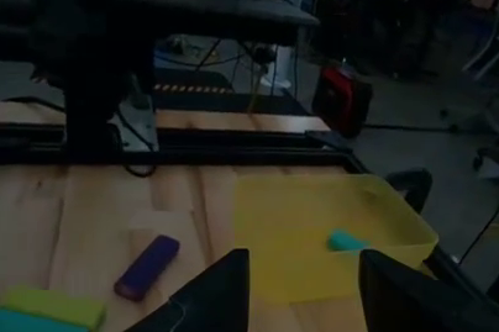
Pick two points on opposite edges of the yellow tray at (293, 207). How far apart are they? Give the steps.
Real size ≈ 20.1 cm
Edge pixels: (235, 239), (437, 239)
Size in pixels = 437 - 235 = 202 px
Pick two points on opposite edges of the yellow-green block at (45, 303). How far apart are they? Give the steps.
Real size ≈ 7.7 cm
Edge pixels: (7, 293), (102, 318)
Size in pixels = √((102 - 7)² + (318 - 293)²) = 98 px
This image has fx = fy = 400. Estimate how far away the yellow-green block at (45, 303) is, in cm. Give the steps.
Distance = focal length · real size / size in pixels = 400 · 7.7 / 98 = 31.4 cm
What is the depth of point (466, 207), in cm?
227.8
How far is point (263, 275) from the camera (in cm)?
34.3
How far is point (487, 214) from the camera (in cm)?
226.5
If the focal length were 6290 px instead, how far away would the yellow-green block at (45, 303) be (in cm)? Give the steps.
Distance = focal length · real size / size in pixels = 6290 · 7.7 / 98 = 494.2 cm
